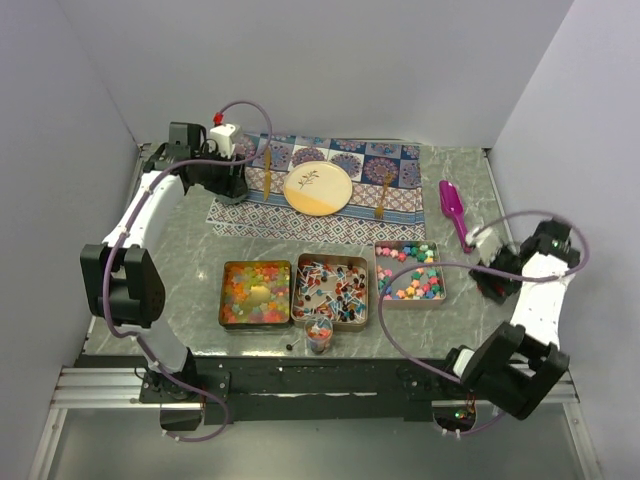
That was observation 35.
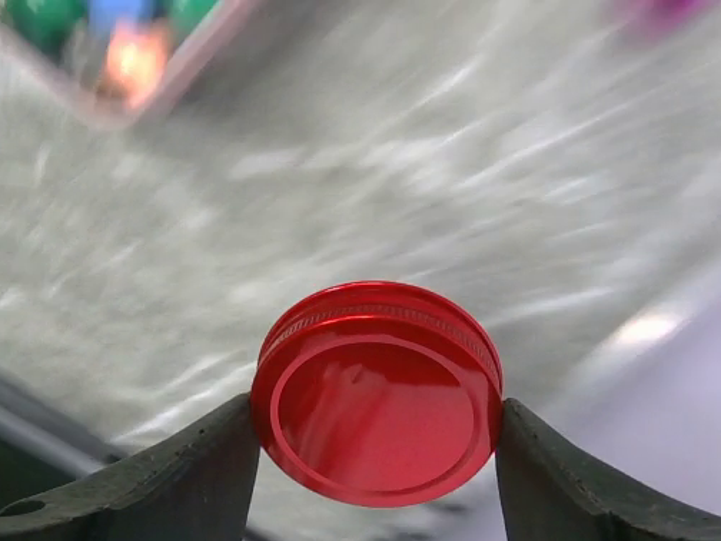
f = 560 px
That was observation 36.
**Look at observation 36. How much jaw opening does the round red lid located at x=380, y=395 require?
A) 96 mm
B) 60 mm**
B

